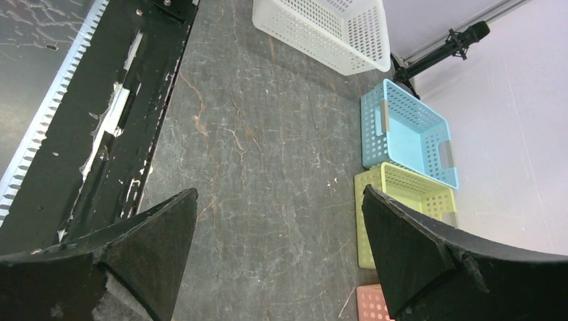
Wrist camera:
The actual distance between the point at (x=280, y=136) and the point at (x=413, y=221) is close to 45.2cm.
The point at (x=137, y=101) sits 40.1cm from the camera.
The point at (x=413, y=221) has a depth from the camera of 9.7cm.
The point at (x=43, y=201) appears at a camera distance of 31.1cm.
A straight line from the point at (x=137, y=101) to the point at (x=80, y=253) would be 38.1cm long.
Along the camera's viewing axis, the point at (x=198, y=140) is 44.2cm out.
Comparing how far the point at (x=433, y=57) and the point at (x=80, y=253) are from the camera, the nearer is the point at (x=80, y=253).
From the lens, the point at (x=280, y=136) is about 54.2cm away.
